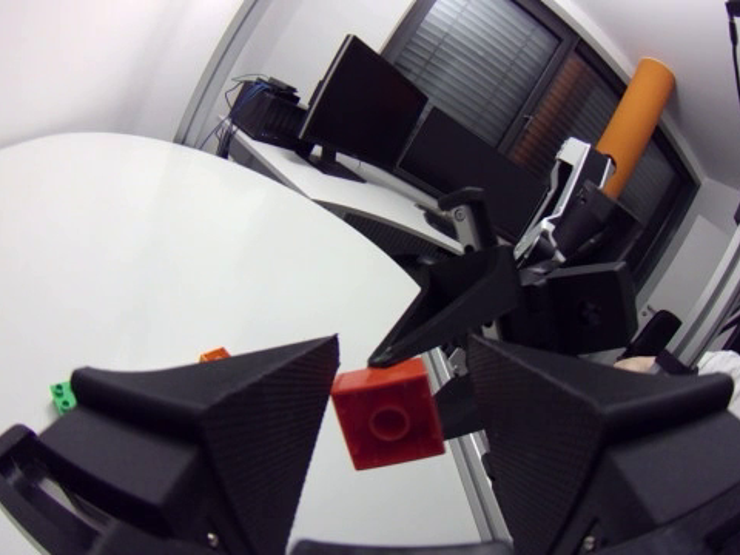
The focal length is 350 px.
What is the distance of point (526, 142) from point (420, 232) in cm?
168.1

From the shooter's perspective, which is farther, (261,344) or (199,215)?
(199,215)

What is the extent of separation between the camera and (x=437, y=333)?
5.14 inches

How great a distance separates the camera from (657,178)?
2.52m

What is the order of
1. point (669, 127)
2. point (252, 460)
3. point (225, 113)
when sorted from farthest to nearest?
point (669, 127) → point (225, 113) → point (252, 460)

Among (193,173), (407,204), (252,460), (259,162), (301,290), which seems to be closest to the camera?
(252,460)

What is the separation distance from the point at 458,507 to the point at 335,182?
1222 millimetres

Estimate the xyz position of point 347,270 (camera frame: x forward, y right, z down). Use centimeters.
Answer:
(71.2, -4.6, -1.4)

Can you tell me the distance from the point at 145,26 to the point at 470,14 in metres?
2.30

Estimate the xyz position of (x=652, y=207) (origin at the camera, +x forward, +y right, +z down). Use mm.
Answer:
(2665, 2876, -665)

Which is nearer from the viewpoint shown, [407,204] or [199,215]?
[199,215]

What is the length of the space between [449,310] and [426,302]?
3.9cm

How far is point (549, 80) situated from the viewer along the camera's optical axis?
7.078 feet

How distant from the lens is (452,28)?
6.593 ft

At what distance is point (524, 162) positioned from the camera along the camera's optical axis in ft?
8.11

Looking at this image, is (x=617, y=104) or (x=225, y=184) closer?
(x=225, y=184)

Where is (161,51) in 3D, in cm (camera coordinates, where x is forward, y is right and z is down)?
(72.8, -63.2, -63.3)

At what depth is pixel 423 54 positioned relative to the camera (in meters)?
2.10

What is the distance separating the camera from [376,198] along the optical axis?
4.899 feet

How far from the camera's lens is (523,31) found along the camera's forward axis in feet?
6.61

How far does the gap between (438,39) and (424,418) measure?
8.680 feet

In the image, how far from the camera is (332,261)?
71.3cm

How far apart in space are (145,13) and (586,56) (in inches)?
116.03
